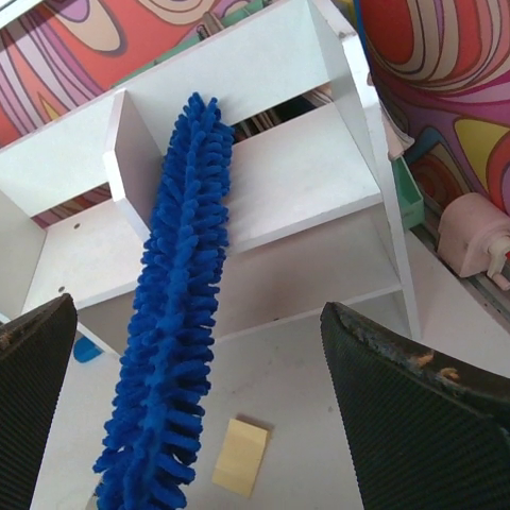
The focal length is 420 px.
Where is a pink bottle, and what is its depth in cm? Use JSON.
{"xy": [476, 243], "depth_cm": 47.3}
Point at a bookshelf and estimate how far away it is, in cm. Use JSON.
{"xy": [335, 191], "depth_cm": 34.6}
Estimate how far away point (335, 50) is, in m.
0.306
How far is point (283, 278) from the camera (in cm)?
47.8
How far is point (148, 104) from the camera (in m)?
0.404
